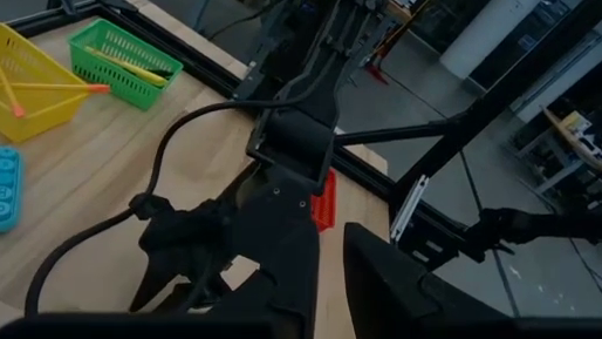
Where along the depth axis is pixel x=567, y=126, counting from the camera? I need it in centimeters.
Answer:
471.1 centimeters
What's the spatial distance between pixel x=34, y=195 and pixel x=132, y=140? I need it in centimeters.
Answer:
16.8 centimeters
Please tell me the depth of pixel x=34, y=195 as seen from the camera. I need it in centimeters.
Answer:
42.5 centimeters
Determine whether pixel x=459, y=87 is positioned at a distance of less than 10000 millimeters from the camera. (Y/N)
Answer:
Y
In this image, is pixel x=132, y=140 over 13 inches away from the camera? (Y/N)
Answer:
Y
